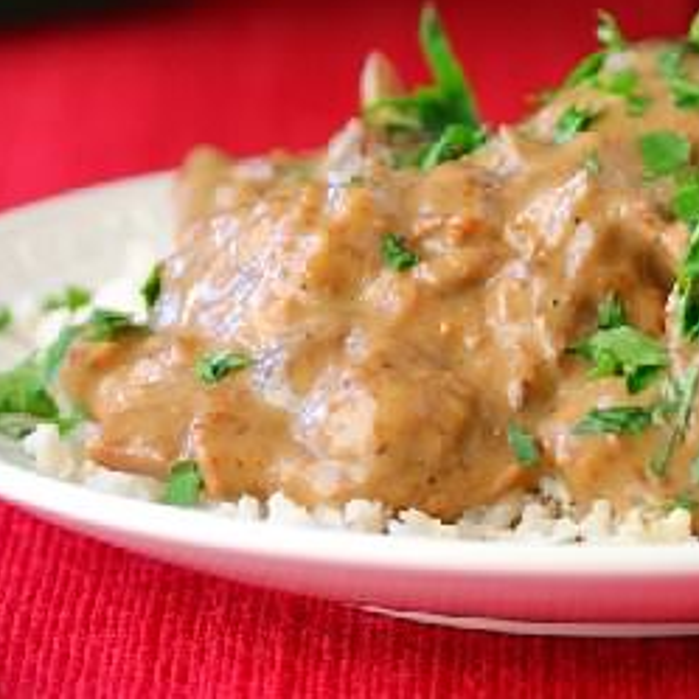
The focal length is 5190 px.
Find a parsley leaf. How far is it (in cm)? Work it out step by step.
Location: (430, 105)
Edge pixels: (422, 167), (436, 9)
Size in pixels = √((436 - 422)² + (167 - 9)²) = 159 px
Real size ≈ 2.2 cm
Depth = focal length × real size / size in pixels = 5190 × 2.2 / 159 = 71.8 cm
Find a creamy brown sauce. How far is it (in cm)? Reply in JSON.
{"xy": [618, 240], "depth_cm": 67.8}
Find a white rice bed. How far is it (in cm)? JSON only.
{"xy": [551, 501], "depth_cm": 66.3}
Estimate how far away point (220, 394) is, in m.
0.676
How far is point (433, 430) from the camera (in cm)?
66.0
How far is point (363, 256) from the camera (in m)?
0.686
